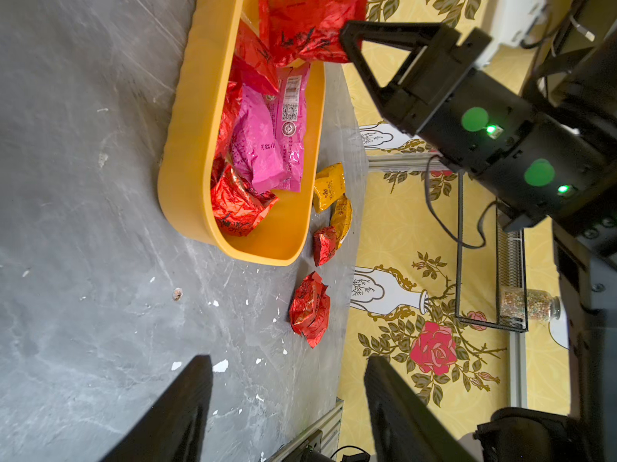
the red tea bag near (312, 302) L/R ... Right
the red tea bag near (312, 302) z-depth ... 0.412 m
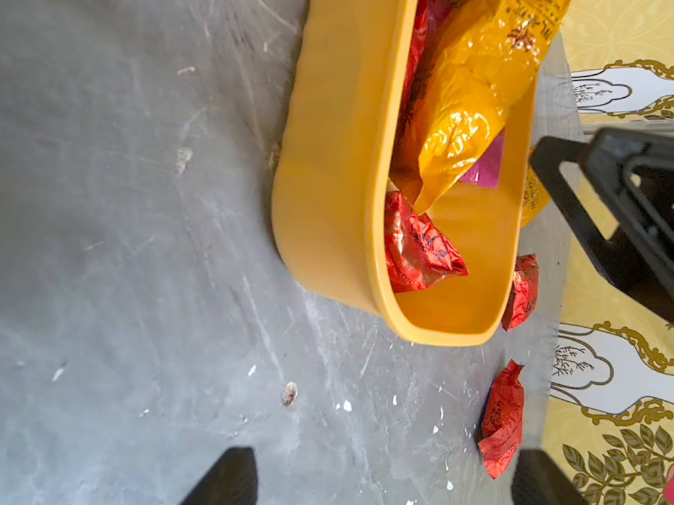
the red tea bag near (503, 412) L/R ... Right
the red tea bag near (503, 412) z-depth ... 0.439 m
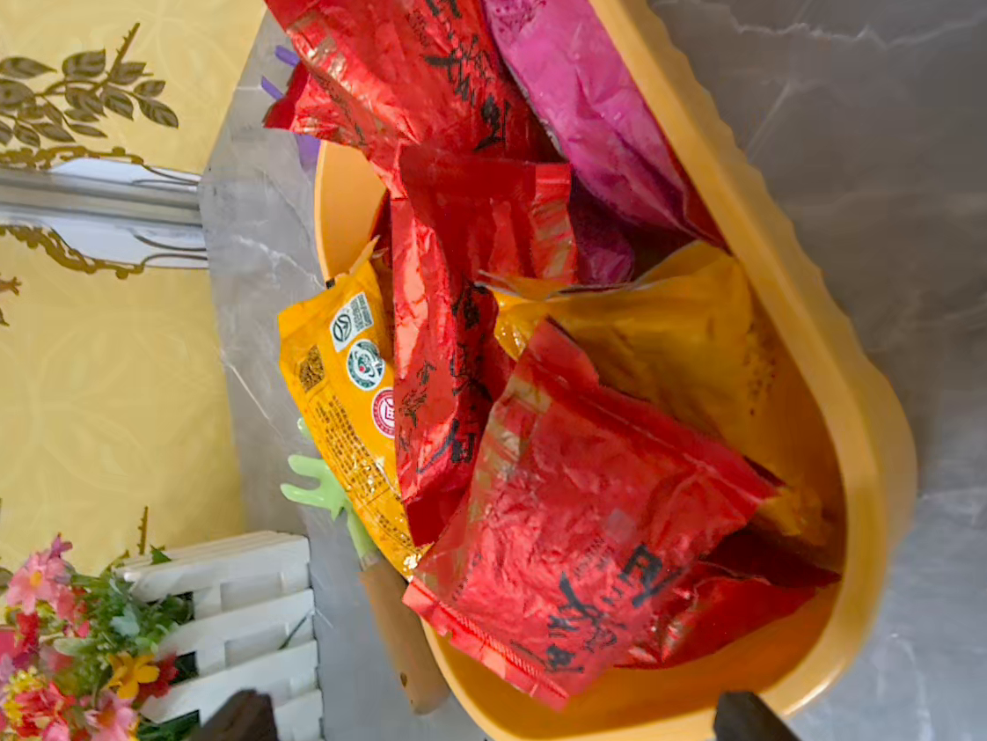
the shiny red foil tea bag near (374, 5) L/R ... Left
the shiny red foil tea bag near (374, 5) z-depth ... 0.174 m
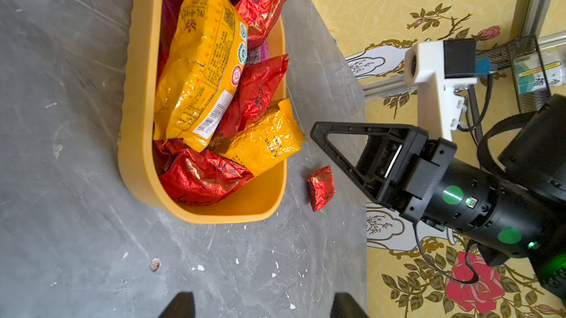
the red tea bag near (258, 8) z-depth ... 0.237 m
